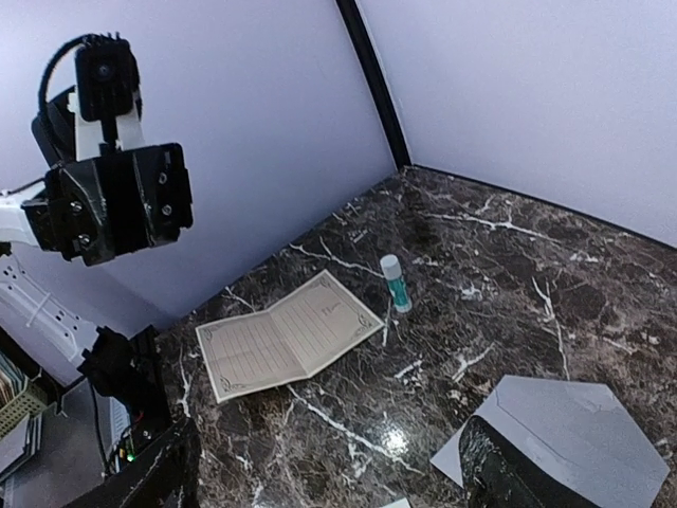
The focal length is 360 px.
If the image were mirrored left to right before planning, on which side, right or left, would the envelope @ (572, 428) appear?
Answer:
left
In a per-half count of items, which half's total, left or right, does the envelope not add to?
Answer:
left
